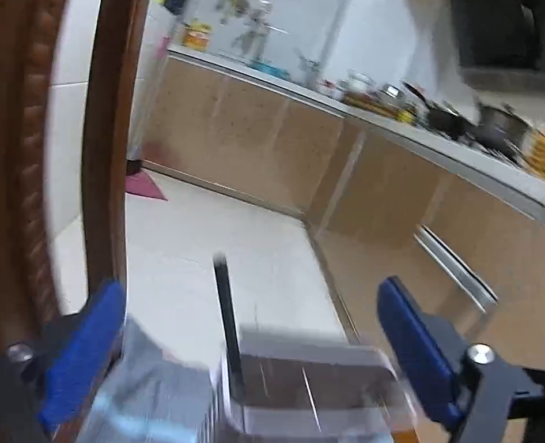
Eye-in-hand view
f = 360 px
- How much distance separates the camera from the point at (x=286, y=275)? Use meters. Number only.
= 1.616
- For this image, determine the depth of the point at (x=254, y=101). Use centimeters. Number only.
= 201.2
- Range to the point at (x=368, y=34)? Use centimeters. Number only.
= 206.3
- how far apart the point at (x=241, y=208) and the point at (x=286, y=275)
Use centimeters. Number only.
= 68.6
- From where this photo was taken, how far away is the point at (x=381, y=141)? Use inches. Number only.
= 59.6
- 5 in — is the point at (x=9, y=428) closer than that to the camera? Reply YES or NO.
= YES.
